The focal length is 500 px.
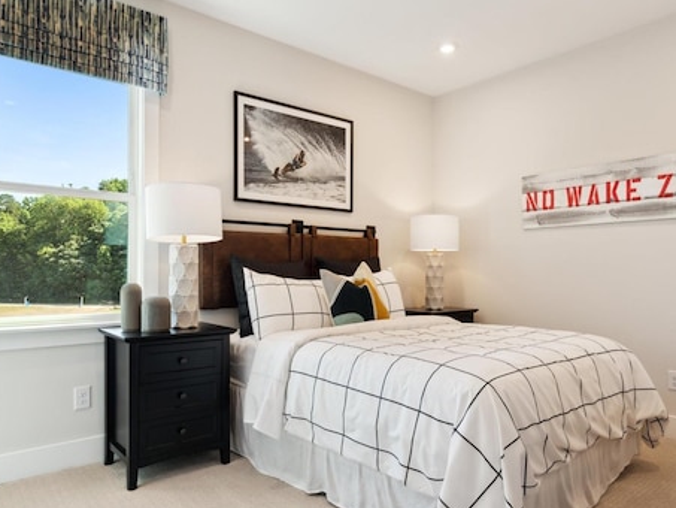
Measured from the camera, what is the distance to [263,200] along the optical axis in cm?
367

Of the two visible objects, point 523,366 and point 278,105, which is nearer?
point 523,366

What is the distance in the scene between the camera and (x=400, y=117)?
4.61 metres

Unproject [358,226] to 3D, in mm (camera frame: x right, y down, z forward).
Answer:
(185, -232, 4272)

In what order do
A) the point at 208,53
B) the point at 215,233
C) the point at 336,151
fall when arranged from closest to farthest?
the point at 215,233 < the point at 208,53 < the point at 336,151

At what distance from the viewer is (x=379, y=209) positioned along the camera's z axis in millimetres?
4438

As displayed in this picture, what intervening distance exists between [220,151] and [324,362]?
1.82 m

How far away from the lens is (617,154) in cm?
348

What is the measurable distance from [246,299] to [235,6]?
6.16 ft

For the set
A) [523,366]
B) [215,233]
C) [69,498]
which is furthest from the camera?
[215,233]

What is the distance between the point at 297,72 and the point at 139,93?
124 centimetres

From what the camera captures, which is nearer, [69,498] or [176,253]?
[69,498]

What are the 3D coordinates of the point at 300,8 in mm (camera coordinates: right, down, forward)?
(-235, -1579, 3296)

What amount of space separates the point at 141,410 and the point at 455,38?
3.18 meters

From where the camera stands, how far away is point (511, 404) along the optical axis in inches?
69.1

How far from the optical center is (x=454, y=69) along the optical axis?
4194 millimetres

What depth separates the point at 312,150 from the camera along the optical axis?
396 centimetres

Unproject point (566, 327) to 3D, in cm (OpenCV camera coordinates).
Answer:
(175, 57, 372)

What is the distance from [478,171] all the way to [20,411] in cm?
376

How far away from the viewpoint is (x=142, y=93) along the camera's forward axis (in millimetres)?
3160

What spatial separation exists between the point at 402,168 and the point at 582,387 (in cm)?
290

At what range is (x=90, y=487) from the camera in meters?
2.51
